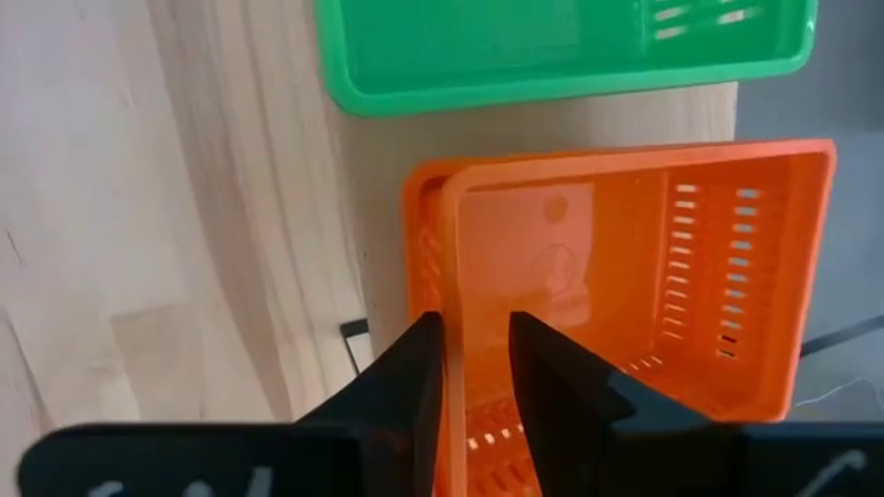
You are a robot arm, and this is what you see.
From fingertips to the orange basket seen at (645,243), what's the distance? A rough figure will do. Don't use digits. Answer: Five inches
